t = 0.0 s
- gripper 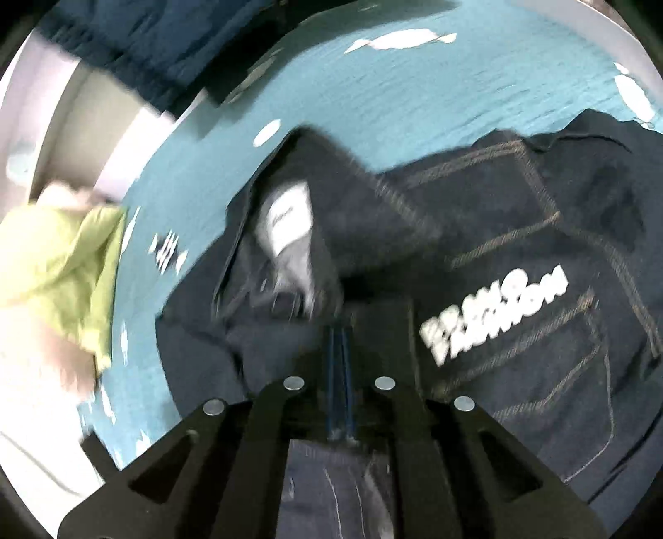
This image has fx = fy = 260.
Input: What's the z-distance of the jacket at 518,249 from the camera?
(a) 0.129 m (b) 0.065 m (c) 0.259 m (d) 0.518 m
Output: (a)
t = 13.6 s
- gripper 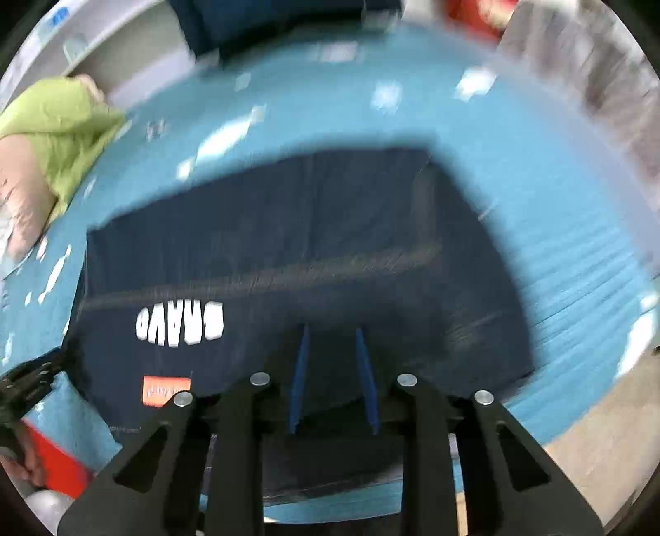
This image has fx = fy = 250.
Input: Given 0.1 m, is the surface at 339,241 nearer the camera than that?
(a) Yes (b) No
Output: (b)
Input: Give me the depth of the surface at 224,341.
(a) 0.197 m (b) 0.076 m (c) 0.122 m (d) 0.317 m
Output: (a)
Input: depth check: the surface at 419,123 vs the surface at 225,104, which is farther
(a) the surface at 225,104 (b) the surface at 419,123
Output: (a)
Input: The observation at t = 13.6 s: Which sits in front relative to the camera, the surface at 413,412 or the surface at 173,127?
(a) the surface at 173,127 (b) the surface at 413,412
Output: (b)
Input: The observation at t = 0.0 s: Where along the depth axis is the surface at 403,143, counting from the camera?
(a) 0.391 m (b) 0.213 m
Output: (b)
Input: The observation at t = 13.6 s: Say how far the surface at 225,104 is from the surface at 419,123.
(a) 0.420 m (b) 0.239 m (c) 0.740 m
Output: (a)
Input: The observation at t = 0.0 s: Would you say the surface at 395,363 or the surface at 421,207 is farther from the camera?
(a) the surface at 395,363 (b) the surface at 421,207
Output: (b)
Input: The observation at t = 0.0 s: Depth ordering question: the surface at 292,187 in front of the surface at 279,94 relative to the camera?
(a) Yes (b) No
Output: (a)
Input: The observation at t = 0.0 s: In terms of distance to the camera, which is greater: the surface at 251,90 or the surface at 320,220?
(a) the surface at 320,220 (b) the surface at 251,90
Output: (b)
